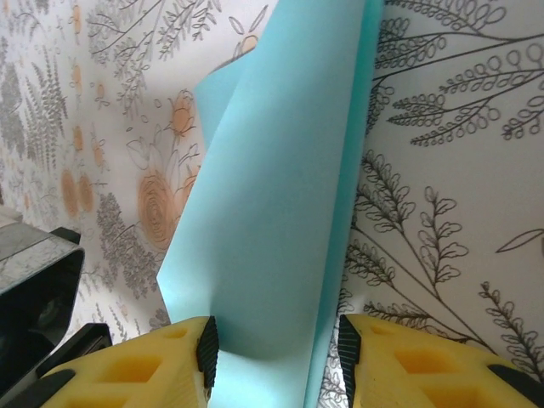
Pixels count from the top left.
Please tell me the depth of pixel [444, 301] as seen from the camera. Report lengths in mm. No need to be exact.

78 millimeters

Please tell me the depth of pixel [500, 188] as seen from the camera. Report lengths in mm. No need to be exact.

68 millimeters

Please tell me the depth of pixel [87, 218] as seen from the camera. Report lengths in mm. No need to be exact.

247 millimeters

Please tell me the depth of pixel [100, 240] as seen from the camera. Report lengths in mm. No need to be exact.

234 millimeters

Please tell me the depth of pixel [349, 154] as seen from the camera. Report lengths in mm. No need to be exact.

85 millimeters

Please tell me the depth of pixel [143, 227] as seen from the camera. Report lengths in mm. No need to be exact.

184 millimeters

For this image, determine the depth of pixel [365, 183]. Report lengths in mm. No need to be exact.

88 millimeters

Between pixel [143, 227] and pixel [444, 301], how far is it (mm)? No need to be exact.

155 millimeters

